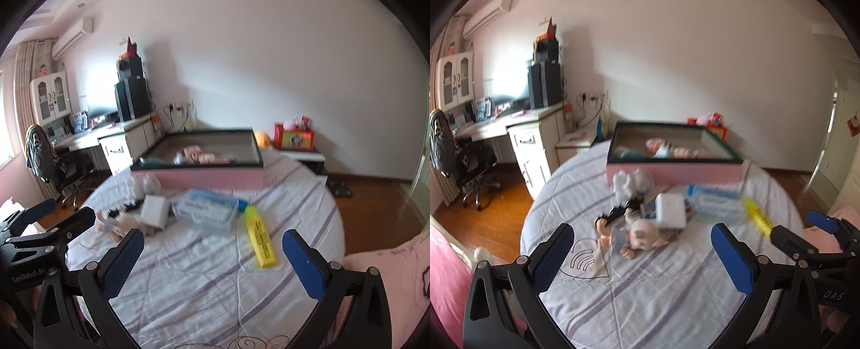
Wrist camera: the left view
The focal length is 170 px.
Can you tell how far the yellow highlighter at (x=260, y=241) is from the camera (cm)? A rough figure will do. 20 centimeters
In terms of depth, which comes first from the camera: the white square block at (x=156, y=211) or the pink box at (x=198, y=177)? the white square block
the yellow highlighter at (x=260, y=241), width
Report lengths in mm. 27 millimeters
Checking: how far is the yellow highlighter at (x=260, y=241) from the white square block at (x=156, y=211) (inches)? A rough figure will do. 6 inches
